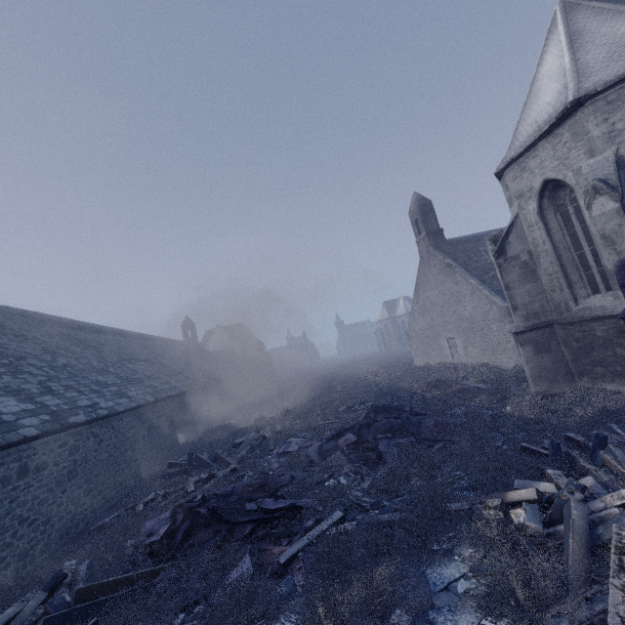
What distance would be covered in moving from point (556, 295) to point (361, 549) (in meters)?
9.23

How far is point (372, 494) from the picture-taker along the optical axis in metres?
6.06

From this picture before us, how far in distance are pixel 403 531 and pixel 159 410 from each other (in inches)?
538

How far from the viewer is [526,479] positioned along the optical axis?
205 inches

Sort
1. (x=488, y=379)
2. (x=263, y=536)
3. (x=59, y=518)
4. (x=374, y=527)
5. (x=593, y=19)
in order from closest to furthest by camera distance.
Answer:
(x=374, y=527) < (x=263, y=536) < (x=59, y=518) < (x=593, y=19) < (x=488, y=379)

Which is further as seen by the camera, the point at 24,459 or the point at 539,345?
the point at 539,345

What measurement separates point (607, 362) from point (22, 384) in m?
16.8

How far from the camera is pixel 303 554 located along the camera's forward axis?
14.6ft

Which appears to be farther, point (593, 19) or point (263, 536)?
point (593, 19)

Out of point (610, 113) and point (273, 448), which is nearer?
point (610, 113)

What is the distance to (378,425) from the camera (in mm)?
9016

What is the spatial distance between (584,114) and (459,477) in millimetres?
9149

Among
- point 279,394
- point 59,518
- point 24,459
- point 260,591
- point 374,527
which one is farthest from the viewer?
point 279,394

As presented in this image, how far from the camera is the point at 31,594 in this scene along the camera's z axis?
5.23m

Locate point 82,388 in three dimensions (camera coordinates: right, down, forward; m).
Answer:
(-8.42, 2.77, 11.44)

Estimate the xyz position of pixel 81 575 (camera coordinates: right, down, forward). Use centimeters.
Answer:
(-396, 451, 536)

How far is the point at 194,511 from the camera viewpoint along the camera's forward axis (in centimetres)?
622

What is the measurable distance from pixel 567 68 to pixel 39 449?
17.3m

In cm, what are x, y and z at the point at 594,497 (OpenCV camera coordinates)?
(375, 246, 416)

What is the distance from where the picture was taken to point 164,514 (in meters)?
6.95

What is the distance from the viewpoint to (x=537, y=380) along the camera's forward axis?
973 centimetres

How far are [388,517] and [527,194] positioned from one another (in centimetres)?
992

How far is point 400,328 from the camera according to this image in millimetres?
74688
